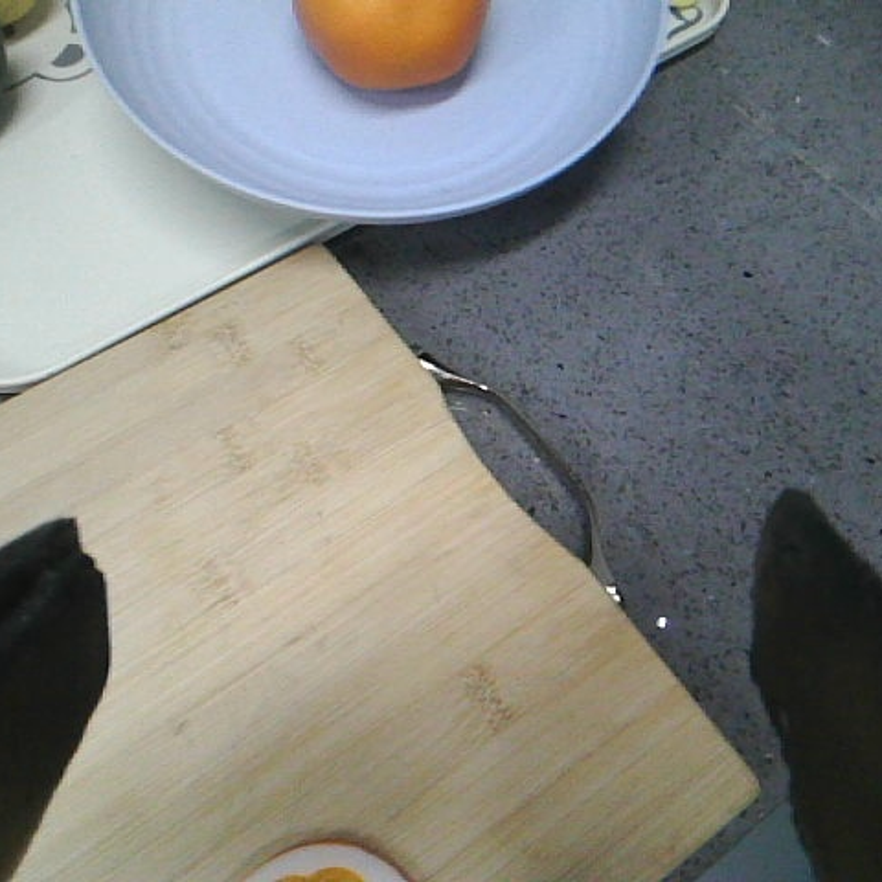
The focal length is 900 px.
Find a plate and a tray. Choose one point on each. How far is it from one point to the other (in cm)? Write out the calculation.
Plate: at (221, 78), depth ~ 39.1 cm
Tray: at (37, 252), depth ~ 36.2 cm
Offset across the image ~ 10.4 cm
Depth offset = 39.1 - 36.2 = 2.9 cm
Total distance = sqrt(offset across the image**2 + depth offset**2) = sqrt(10.4**2 + 2.9**2) = 10.8 cm
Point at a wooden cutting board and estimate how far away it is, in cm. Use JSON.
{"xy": [361, 651], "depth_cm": 26.6}
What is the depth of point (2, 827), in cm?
7.9
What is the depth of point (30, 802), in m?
0.083
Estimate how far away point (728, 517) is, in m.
0.301
